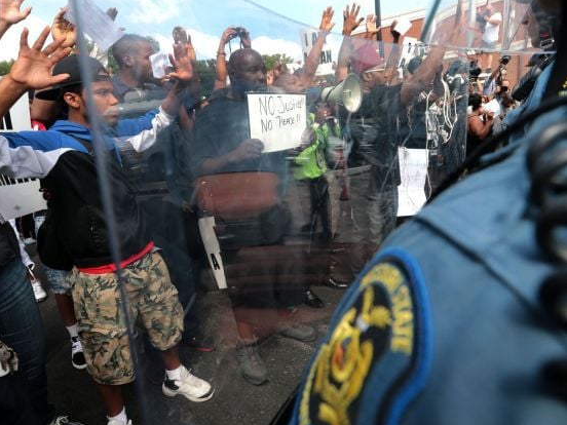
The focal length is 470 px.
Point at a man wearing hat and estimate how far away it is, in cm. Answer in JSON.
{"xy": [85, 210], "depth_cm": 252.6}
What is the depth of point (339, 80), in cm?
250.9
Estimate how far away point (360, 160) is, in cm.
278.3
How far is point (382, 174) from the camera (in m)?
2.947
